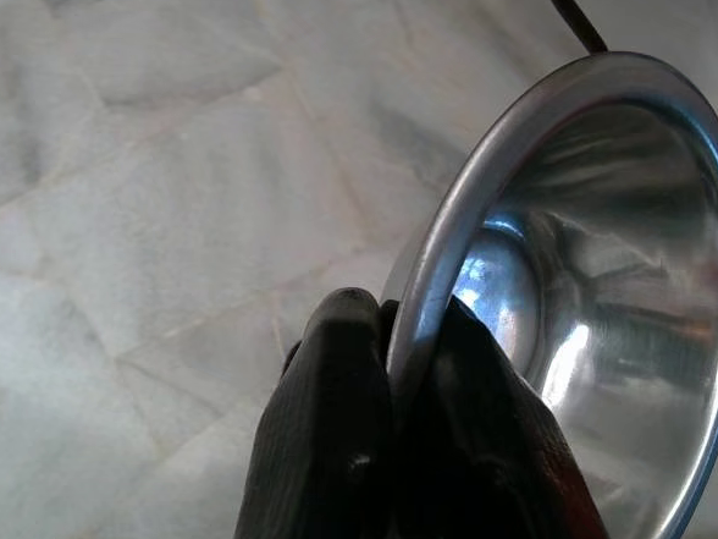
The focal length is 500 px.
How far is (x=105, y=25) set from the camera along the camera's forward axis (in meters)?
0.695

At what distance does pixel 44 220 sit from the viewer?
649 mm

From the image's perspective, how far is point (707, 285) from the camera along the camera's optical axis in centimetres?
13.9

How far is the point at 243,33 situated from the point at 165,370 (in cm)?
48.8

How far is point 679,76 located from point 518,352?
88 millimetres

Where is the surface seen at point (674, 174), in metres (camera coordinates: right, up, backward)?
(0.076, 0.023, -0.121)

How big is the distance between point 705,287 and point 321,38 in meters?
0.719

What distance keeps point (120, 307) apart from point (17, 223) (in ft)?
0.571

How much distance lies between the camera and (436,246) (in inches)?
2.74

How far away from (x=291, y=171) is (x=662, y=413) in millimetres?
601

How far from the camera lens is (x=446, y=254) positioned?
0.070 metres

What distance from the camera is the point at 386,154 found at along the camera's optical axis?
2.384ft

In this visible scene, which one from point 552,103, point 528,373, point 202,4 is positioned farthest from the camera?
point 202,4

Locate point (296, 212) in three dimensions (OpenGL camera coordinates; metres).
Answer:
(-0.086, 0.078, -0.687)

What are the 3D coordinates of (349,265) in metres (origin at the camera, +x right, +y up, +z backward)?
(-0.012, 0.005, -0.685)

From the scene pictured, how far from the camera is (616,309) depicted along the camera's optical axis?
0.154 metres

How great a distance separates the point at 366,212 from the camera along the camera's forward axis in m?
0.700

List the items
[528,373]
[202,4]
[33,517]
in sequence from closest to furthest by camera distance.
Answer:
[528,373] < [33,517] < [202,4]

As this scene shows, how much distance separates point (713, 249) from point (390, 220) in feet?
1.892

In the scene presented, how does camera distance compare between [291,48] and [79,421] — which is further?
[291,48]

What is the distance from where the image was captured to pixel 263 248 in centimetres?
67.5

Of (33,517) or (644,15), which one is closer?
(33,517)

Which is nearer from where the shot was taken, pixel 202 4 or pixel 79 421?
pixel 79 421
